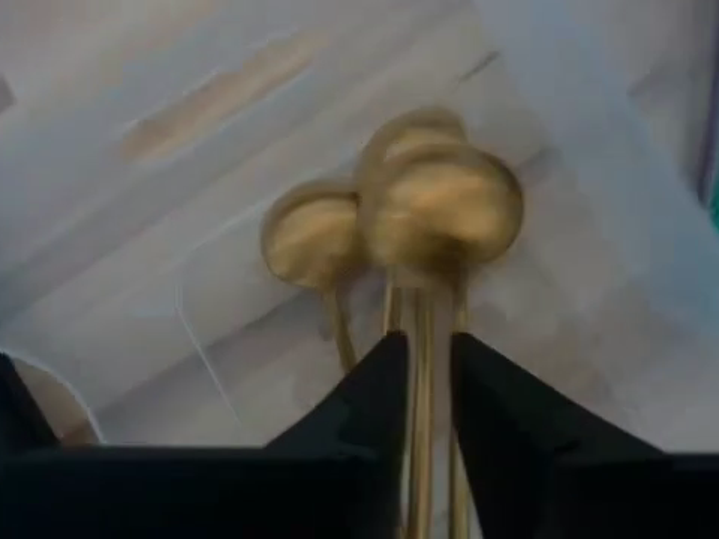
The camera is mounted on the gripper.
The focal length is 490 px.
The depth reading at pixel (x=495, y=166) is 13.7cm.
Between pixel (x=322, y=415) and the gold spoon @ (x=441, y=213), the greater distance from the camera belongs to the gold spoon @ (x=441, y=213).
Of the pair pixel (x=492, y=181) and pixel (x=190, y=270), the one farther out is pixel (x=190, y=270).
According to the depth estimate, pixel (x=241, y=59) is 18.6cm from the camera.
